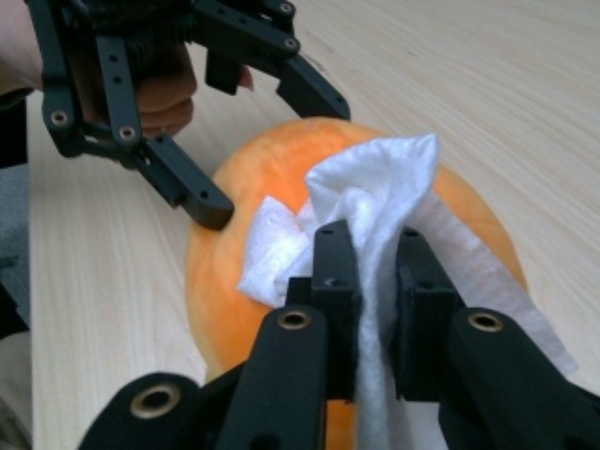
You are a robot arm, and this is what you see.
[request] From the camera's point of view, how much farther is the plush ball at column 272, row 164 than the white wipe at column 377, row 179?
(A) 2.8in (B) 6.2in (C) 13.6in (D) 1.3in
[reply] D
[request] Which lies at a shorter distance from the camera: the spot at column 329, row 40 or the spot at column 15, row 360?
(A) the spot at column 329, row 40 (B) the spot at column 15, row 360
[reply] B
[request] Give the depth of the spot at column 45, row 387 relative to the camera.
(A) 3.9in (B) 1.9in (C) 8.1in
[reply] C
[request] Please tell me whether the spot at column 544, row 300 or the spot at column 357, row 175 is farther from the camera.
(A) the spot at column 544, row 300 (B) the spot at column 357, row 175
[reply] A
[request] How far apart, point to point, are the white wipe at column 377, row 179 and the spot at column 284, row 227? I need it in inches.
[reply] 1.1in
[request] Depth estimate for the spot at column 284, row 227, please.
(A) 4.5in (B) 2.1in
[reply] A
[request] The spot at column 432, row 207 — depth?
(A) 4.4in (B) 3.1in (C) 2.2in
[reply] A
